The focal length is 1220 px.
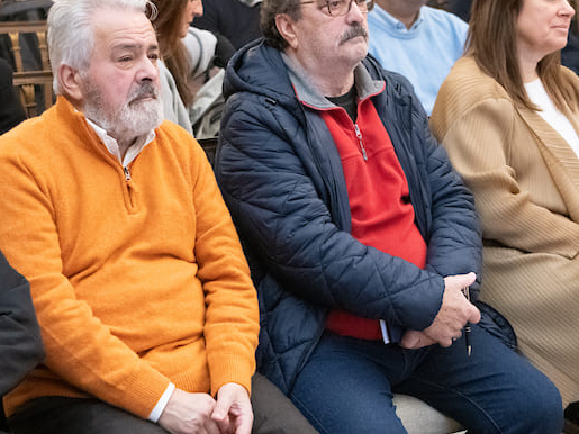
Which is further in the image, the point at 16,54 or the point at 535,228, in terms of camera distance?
the point at 16,54

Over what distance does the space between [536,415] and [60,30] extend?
1.22 metres

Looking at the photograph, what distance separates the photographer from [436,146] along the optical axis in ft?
9.07

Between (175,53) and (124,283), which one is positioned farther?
(175,53)

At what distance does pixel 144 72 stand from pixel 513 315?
1030mm

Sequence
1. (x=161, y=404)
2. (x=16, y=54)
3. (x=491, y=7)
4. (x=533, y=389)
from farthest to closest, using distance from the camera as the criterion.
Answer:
1. (x=16, y=54)
2. (x=491, y=7)
3. (x=533, y=389)
4. (x=161, y=404)

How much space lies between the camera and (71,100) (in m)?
2.32

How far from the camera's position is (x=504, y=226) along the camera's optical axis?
280 centimetres

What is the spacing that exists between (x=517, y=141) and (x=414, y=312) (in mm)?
668

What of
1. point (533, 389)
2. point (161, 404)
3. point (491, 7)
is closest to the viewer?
point (161, 404)

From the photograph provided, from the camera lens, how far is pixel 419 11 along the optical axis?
12.6ft

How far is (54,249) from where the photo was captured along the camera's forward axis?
217cm

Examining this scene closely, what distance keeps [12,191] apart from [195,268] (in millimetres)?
384

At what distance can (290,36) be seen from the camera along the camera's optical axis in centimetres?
265

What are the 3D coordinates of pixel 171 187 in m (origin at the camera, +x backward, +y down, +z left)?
(-2.32, -0.06, 0.22)

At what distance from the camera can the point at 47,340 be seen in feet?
6.99

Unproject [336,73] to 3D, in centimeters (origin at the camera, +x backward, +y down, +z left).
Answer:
(-262, -31, -10)

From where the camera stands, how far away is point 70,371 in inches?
84.0

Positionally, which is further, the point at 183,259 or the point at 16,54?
the point at 16,54

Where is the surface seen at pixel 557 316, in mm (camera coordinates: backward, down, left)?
(-2703, 220, -592)

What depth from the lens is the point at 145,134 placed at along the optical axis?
2303 millimetres

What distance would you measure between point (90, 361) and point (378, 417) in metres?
0.57

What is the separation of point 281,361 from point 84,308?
0.47 m
